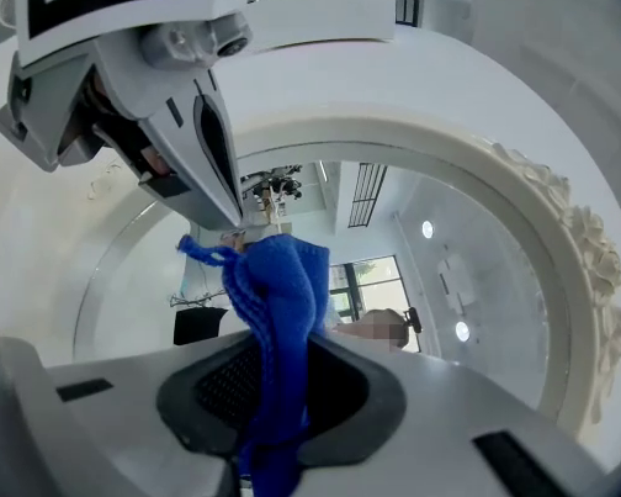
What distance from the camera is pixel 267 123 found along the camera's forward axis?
18.4 centimetres

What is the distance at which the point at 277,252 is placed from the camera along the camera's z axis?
0.095 metres

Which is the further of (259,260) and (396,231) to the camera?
(396,231)

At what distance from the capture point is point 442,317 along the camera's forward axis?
483.7cm

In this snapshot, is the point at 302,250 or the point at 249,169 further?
the point at 249,169

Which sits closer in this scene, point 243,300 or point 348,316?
point 243,300

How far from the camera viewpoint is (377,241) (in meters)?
6.423

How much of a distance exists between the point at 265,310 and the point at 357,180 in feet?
16.447

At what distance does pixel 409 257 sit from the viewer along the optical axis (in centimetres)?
618.1

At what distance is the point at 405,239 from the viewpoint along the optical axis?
6.187 meters

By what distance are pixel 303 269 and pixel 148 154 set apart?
9.1 centimetres

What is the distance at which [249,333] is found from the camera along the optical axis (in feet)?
0.303

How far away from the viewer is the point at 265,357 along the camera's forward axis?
0.082 metres

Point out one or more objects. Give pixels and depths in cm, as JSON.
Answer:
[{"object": "blue cloth", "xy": [282, 289], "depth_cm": 9.0}]

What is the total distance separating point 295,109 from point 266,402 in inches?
10.92

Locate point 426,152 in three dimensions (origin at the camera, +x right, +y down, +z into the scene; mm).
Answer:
(136, -106, 181)

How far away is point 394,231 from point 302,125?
6.914 metres

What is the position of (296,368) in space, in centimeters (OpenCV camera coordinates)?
(-0.6, 5.6, 8.0)
